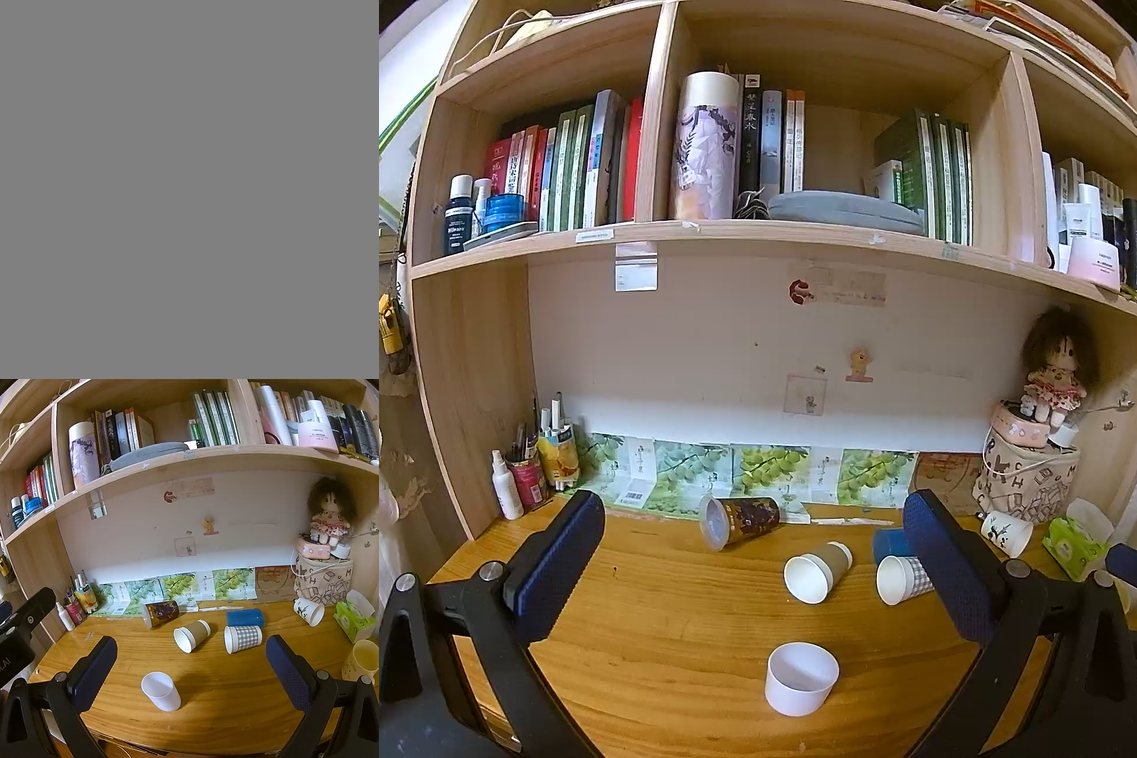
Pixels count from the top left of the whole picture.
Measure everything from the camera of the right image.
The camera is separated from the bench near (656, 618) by 367 mm.
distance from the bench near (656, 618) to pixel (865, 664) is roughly 265 mm
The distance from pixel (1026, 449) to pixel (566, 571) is 671 mm.
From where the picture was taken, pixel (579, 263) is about 576 mm away.
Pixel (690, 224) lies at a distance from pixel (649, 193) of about 50 mm.
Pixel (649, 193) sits 273 mm from the camera.
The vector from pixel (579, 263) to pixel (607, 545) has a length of 493 mm.
